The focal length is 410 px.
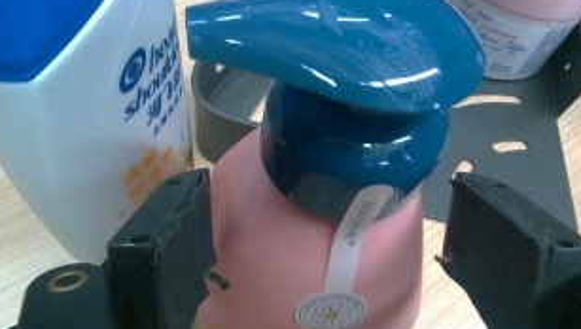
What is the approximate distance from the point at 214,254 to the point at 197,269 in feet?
0.04

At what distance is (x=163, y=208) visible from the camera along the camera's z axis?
3.09 inches

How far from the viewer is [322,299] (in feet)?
0.33

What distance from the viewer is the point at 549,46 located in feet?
0.88

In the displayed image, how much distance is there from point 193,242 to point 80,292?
0.078ft

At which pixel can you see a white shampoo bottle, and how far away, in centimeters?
(65, 103), 8.0 centimeters

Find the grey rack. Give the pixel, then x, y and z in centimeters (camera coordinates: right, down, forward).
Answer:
(506, 140), at (13.7, -1.5, 25.9)

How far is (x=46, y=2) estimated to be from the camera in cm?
6.9

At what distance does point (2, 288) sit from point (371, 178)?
0.18m

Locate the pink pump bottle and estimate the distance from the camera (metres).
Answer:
(309, 273), 0.083 metres

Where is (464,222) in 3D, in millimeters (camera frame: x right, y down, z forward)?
(40, 13, 94)

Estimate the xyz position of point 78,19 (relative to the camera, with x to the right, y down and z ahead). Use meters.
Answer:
(-0.037, -0.025, 0.074)

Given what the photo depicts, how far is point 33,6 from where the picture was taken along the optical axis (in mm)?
68

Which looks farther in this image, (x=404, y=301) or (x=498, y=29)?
(x=498, y=29)

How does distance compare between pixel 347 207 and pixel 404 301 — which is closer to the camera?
pixel 347 207

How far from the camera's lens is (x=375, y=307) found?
9.0 centimetres

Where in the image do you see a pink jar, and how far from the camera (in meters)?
(525, 2), 0.242 meters

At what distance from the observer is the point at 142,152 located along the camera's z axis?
0.360ft

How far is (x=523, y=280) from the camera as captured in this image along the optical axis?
0.07 metres

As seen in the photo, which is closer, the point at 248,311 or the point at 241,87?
the point at 248,311

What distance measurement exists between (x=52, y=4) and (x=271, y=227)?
55mm
